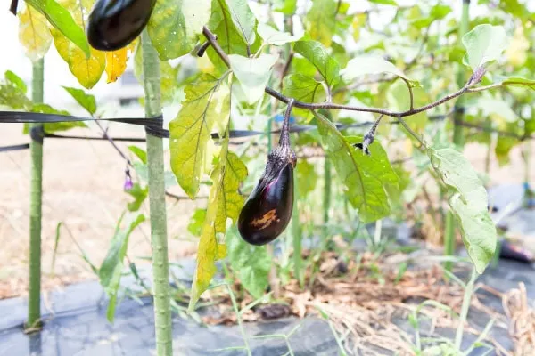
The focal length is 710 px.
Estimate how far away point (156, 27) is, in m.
0.792
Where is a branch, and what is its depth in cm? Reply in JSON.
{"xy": [339, 106], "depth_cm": 83.4}
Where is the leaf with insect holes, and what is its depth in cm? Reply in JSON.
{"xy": [218, 217], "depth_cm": 87.0}
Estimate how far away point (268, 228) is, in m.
0.837
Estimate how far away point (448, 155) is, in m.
0.883
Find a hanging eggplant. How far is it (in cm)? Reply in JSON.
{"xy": [270, 194], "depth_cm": 82.9}
